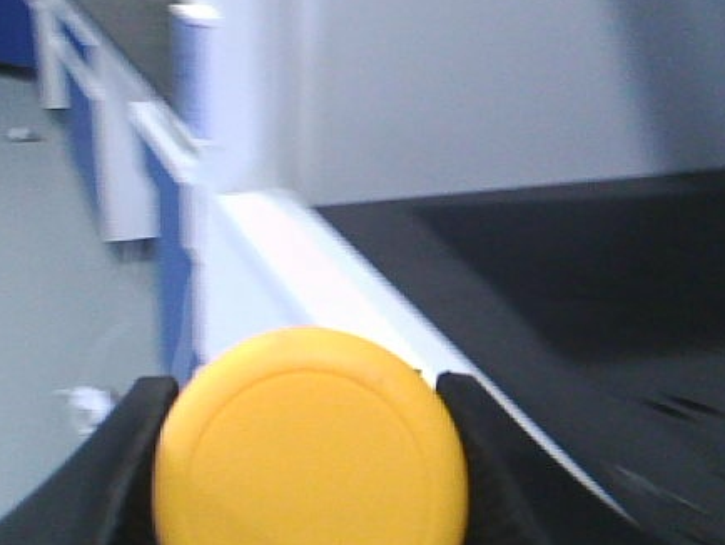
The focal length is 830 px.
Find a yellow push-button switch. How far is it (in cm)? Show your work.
Location: (309, 488)
Edges: (154, 492), (468, 492)
Apparent span = 468 - 154 = 314 px
Actual span ~ 3.8 cm
Distance from the camera = focal length * actual span / apparent span = 830 * 3.8 / 314 = 10.0 cm
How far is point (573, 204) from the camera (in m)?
0.85
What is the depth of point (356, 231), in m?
0.77
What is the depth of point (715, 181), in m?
0.93
